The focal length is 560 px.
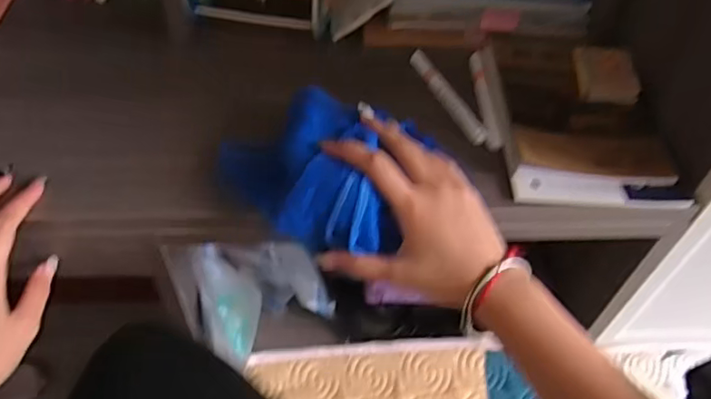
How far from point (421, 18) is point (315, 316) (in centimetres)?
38.1

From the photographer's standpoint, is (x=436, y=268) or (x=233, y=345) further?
(x=233, y=345)

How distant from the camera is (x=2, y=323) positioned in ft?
1.259

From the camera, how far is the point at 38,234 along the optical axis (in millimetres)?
438

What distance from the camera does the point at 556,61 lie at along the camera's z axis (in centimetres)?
56.6

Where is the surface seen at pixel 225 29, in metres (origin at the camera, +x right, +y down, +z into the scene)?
(-0.130, -0.170, 0.558)

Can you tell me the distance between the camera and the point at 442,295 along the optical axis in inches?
15.09

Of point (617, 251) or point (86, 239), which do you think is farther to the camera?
point (617, 251)

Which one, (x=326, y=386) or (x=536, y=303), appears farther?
(x=326, y=386)

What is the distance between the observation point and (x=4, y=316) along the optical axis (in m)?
0.387

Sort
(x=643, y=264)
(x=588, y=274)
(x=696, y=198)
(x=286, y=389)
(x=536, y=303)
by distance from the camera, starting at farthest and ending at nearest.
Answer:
(x=286, y=389), (x=588, y=274), (x=643, y=264), (x=696, y=198), (x=536, y=303)

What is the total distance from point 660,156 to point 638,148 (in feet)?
0.059

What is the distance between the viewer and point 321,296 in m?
0.689

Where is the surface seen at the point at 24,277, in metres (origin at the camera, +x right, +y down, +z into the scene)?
(-0.249, 0.058, 0.420)

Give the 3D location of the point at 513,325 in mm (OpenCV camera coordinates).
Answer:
(103, 82, 362)

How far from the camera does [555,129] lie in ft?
1.638

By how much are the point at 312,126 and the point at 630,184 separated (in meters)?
0.264

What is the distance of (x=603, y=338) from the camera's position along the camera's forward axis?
0.611m

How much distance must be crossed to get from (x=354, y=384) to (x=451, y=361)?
11.7 cm

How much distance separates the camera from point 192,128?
55.7 cm

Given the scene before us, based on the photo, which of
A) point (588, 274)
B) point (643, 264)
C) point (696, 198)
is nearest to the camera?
point (696, 198)

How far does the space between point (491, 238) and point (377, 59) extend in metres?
0.248

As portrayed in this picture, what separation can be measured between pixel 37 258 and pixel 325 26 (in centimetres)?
33.8
